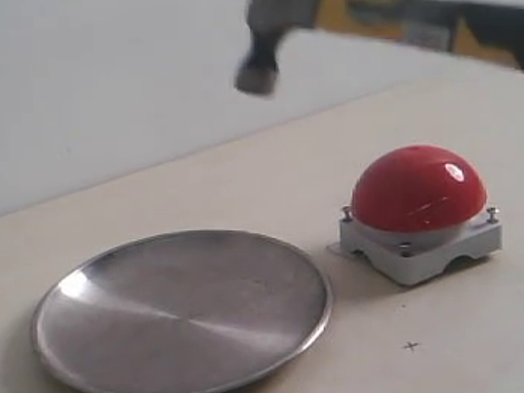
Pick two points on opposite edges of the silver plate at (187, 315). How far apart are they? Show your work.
Physical span ≈ 19.8 cm
Opposite edges: (35, 340), (329, 291)
Apparent span = sqrt((329 - 35)^2 + (340 - 291)^2) = 298 px
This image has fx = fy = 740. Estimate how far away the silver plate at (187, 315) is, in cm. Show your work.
Distance from the camera = focal length * physical span / apparent span = 740 * 19.8 / 298 = 49.2 cm
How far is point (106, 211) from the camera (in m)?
0.69
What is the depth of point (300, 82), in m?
0.82
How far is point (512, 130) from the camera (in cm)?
72.7
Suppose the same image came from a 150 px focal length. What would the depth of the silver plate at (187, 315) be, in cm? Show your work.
Distance from the camera = focal length * physical span / apparent span = 150 * 19.8 / 298 = 10.0 cm
